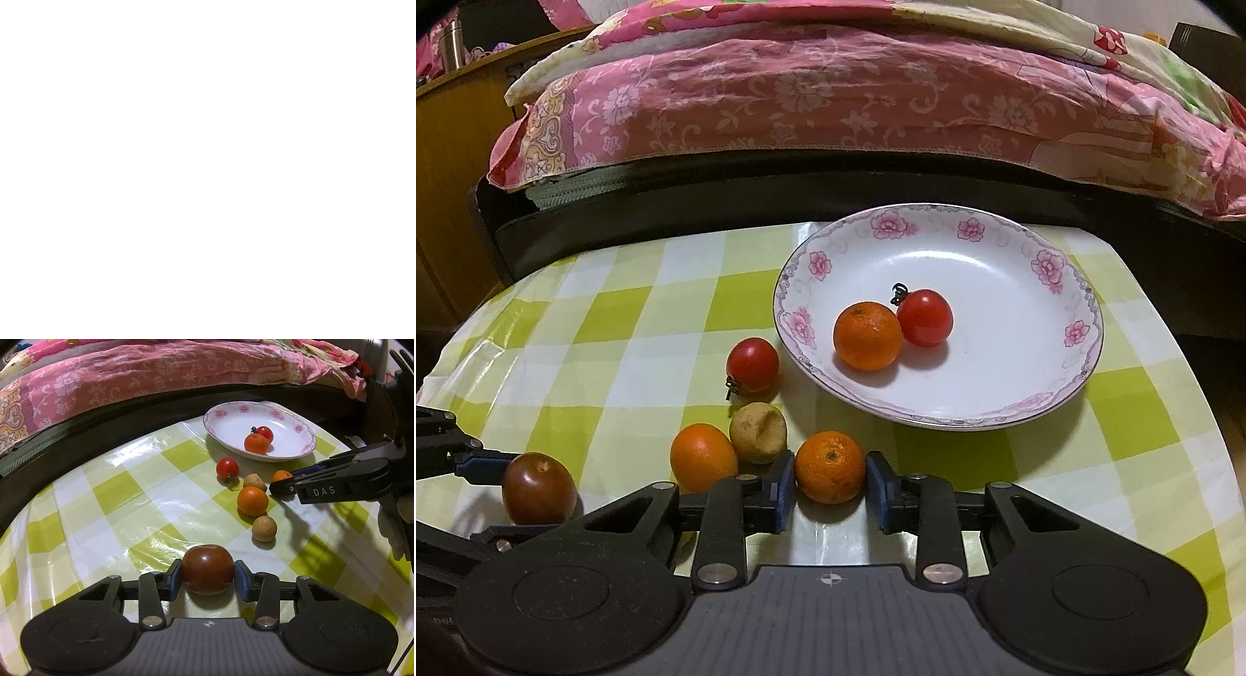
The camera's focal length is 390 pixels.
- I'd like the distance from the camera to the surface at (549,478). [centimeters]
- about 14.0 cm
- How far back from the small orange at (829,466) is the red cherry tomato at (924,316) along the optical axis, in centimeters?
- about 5.2 cm
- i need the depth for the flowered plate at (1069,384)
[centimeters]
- about 15.1 cm
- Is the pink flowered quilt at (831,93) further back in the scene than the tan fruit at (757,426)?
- yep
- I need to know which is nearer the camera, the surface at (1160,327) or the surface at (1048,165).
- the surface at (1160,327)
